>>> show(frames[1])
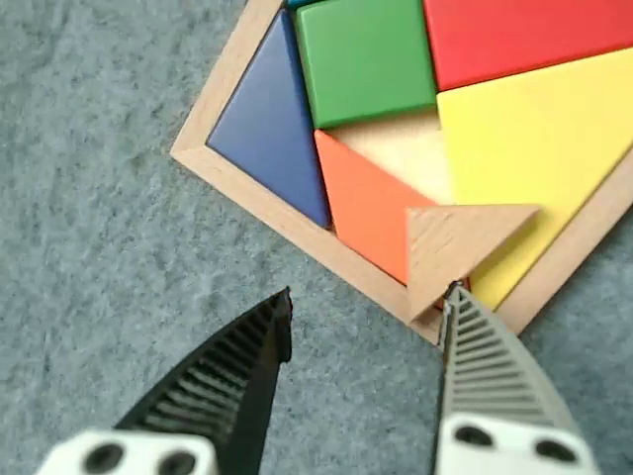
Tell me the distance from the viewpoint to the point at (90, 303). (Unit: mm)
177 millimeters
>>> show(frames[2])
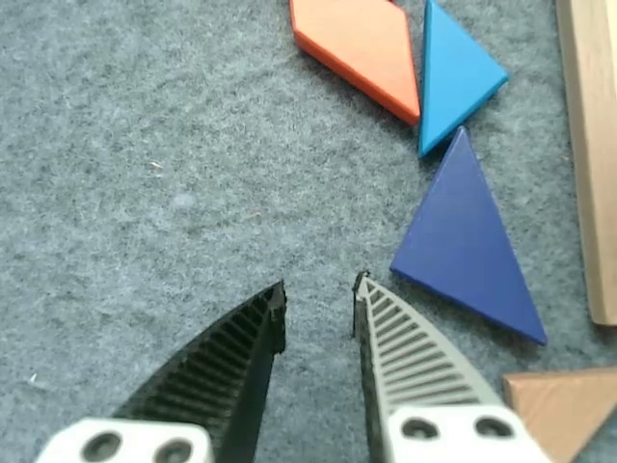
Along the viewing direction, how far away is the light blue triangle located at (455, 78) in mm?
129 millimeters
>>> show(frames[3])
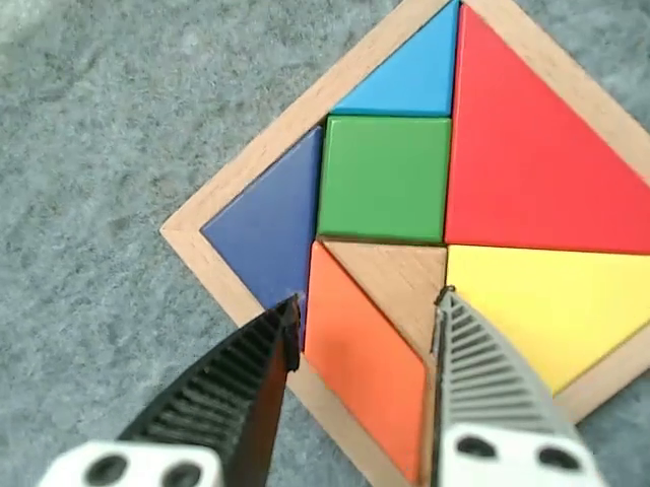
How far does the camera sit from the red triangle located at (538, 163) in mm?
127 millimeters
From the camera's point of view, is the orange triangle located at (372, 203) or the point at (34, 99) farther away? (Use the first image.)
The point at (34, 99)
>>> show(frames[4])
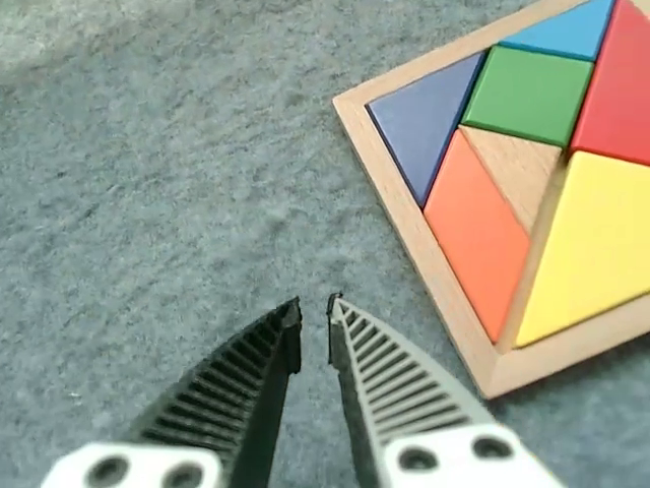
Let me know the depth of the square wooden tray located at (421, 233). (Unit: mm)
153 millimeters
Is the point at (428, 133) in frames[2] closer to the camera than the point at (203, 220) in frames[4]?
Yes
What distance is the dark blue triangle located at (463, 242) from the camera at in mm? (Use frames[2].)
124 millimeters
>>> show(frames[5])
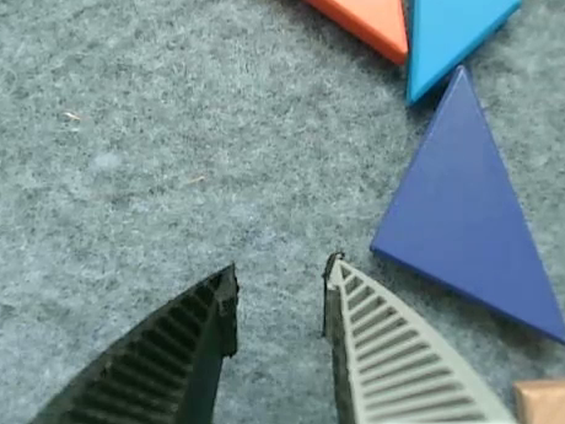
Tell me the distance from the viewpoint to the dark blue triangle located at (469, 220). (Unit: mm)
125 millimeters
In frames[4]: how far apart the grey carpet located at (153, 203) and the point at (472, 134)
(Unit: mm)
128 millimeters
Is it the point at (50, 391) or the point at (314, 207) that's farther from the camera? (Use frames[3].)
The point at (50, 391)
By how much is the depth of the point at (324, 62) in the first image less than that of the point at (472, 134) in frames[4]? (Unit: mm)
29 millimeters
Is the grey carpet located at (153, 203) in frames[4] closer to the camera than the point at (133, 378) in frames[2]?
No
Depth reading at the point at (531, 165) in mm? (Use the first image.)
123 millimeters
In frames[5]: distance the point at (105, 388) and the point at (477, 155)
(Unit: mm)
91 millimeters
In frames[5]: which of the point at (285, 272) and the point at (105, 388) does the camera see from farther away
The point at (285, 272)
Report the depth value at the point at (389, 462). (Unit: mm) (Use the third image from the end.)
134 millimeters
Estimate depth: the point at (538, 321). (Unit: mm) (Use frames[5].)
122 millimeters
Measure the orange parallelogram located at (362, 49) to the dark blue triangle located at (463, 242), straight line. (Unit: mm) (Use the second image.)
65 millimeters
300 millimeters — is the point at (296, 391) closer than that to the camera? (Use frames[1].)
Yes
